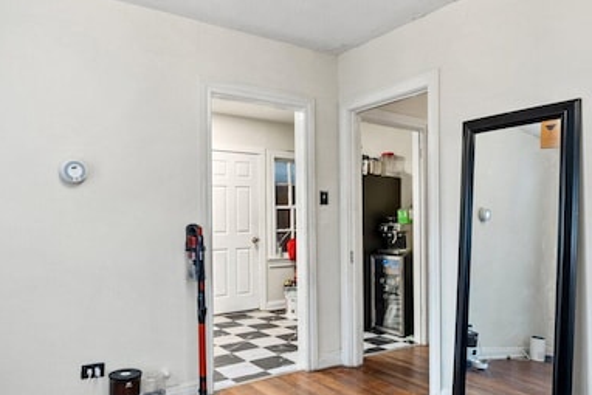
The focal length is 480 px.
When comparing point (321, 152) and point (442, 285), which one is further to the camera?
point (321, 152)

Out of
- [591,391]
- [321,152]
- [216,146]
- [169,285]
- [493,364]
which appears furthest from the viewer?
[216,146]

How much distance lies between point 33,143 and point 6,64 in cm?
46

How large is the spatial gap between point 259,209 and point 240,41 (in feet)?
10.5

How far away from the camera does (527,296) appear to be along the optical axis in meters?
2.63

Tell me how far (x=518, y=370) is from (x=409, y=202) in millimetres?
3161

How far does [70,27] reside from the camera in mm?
3036

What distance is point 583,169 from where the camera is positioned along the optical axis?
94.5 inches

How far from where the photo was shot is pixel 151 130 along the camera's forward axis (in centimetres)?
327

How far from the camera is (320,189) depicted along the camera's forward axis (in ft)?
13.0

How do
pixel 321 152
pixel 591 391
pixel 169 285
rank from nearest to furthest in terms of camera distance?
pixel 591 391, pixel 169 285, pixel 321 152

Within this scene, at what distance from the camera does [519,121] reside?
8.81 ft

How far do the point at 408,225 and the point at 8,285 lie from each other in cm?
389

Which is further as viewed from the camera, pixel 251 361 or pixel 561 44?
pixel 251 361

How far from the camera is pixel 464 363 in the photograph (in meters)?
2.86

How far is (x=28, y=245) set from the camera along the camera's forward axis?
2.84m

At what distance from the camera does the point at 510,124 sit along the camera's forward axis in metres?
2.74

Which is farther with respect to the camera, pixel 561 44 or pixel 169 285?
pixel 169 285

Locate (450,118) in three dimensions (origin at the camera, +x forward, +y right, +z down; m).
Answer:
(3.12, 1.02, -0.52)

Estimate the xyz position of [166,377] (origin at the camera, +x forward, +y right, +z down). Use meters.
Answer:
(3.20, -0.87, 1.22)

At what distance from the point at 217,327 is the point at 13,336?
2.90m

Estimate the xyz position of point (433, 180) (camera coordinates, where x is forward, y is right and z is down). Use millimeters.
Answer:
(3194, 937, -113)

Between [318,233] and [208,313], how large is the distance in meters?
1.12
